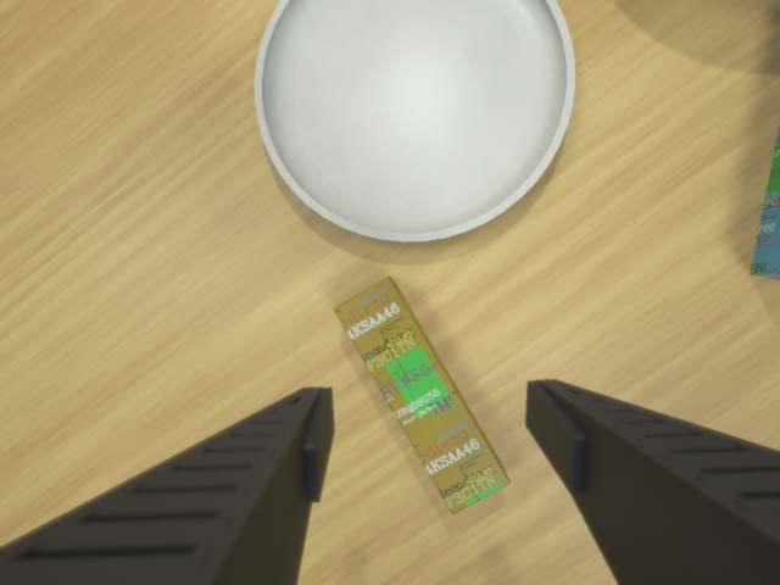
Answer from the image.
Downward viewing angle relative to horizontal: 86°
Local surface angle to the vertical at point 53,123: 90°
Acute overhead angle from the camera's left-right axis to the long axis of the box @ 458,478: 60°
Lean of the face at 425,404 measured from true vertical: 90°
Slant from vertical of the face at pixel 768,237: 0°
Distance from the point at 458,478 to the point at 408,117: 0.176 m
